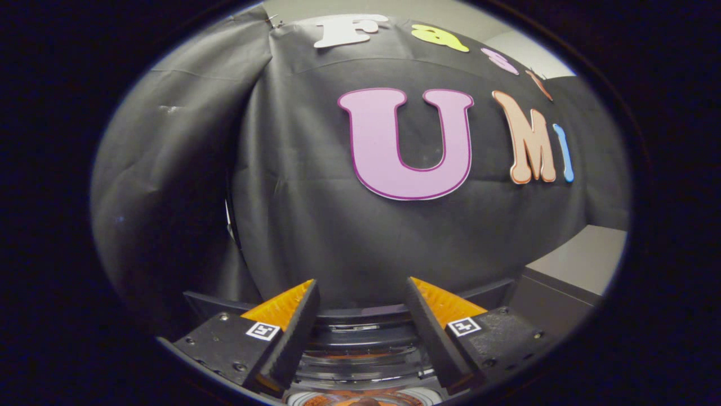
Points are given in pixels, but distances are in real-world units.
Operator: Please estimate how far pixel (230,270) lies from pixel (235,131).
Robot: 0.29 m.
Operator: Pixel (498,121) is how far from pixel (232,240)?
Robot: 0.67 m.
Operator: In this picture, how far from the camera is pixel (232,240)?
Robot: 0.29 m.
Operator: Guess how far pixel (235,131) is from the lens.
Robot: 0.25 m.
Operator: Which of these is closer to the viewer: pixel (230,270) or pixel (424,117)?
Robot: Pixel (230,270).
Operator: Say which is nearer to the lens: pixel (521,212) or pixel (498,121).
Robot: Pixel (498,121).
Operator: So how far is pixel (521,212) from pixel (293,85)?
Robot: 0.70 m.
